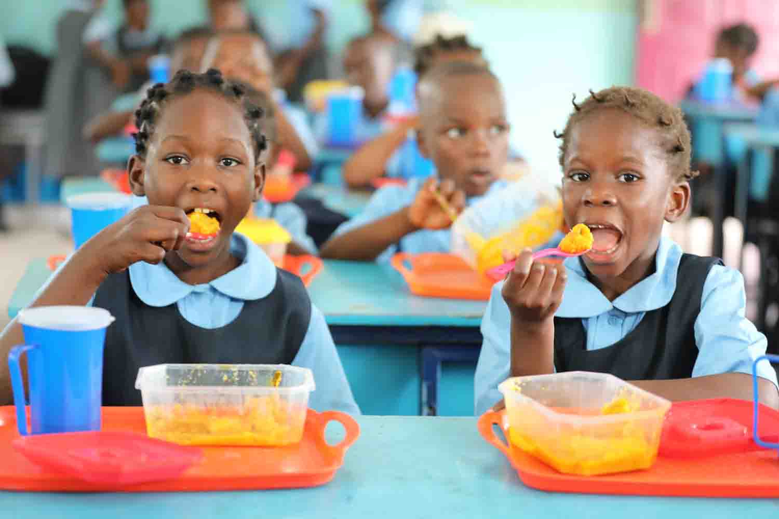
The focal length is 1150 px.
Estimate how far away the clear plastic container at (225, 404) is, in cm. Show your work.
Endpoints: (137, 389), (315, 389)
Actual size ≈ 18.4 cm
Size in pixels = 315 - 137 = 178 px
Depth = focal length * actual size / size in pixels = 1150 * 18.4 / 178 = 118.9 cm
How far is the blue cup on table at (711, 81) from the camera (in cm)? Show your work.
Endpoints: (714, 58), (714, 105)
Actual size ≈ 26.8 cm
Size in pixels = 105 - 58 = 47 px
Depth = focal length * actual size / size in pixels = 1150 * 26.8 / 47 = 655.7 cm
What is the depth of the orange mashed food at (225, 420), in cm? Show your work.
Endpoints: (145, 420), (306, 420)
Actual size ≈ 16.6 cm
Size in pixels = 306 - 145 = 161 px
Depth = focal length * actual size / size in pixels = 1150 * 16.6 / 161 = 118.6 cm
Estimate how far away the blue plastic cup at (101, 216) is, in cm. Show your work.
Endpoints: (66, 205), (133, 205)
Actual size ≈ 11.7 cm
Size in pixels = 133 - 66 = 67 px
Depth = focal length * actual size / size in pixels = 1150 * 11.7 / 67 = 200.8 cm
